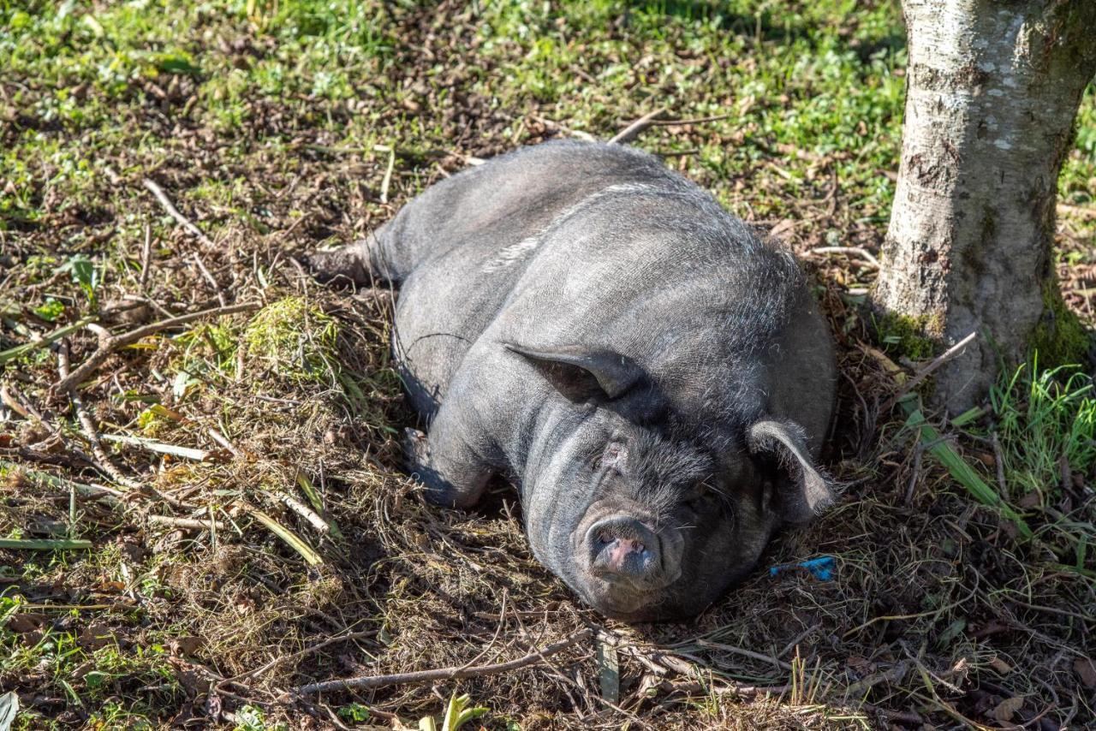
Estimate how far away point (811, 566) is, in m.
4.426
